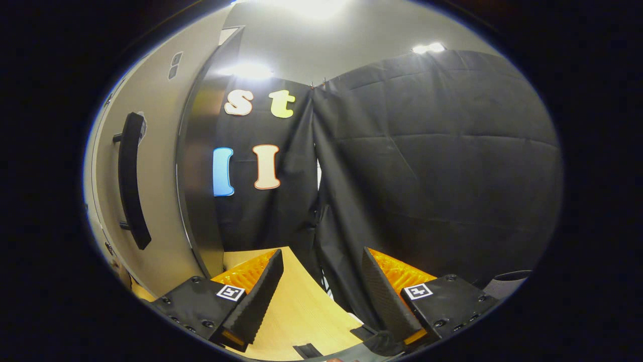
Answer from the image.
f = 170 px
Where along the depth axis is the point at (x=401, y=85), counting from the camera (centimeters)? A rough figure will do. 50 centimeters.
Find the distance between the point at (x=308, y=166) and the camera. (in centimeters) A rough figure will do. 106 centimeters.
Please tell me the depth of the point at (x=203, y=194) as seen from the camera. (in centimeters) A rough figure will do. 40 centimeters.
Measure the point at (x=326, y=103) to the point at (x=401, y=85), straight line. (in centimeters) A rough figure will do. 57 centimeters.
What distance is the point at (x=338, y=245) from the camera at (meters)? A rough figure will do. 0.90 meters.
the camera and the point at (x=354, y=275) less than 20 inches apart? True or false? False.
